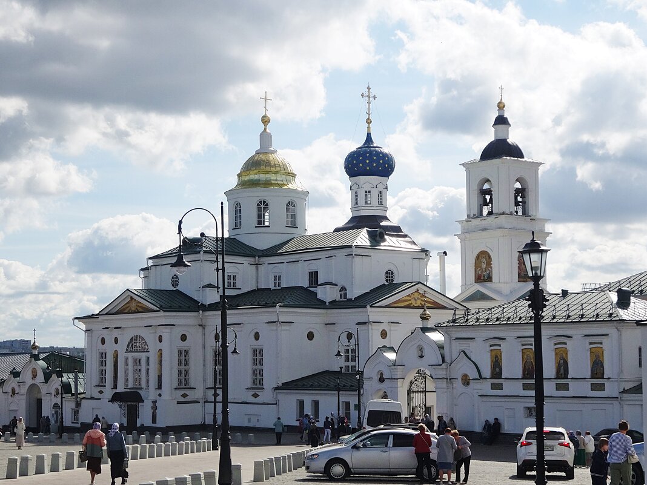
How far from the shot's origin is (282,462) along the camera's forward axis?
103ft

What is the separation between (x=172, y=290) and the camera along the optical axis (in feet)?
201

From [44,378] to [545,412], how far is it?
35654 millimetres

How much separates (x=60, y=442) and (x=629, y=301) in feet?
87.8

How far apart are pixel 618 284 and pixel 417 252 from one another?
11667 millimetres

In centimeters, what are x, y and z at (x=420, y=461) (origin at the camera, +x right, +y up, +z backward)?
(240, -544, -2745)

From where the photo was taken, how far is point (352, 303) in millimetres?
55781

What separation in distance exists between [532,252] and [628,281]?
33.8 m

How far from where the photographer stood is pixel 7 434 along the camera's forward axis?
5429 centimetres

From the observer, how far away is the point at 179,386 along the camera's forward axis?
57.8 metres

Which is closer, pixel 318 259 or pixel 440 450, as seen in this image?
pixel 440 450

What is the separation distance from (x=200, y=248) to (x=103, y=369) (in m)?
8.93

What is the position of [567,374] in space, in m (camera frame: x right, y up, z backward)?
(9.05, -4.89, -40.87)

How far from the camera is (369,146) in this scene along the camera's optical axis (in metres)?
64.3

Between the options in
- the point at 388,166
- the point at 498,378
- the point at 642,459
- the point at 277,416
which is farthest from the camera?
the point at 388,166

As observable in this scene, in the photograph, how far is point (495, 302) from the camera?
211ft

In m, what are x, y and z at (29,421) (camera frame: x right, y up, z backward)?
(-17.86, -10.91, -67.19)

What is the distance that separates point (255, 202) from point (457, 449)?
38189 mm

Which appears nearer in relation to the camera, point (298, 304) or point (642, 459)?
point (642, 459)

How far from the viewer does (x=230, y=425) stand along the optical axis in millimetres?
56251

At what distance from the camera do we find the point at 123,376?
197 feet

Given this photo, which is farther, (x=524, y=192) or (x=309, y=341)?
(x=524, y=192)

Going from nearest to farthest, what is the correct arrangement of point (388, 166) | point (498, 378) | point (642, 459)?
point (642, 459)
point (498, 378)
point (388, 166)
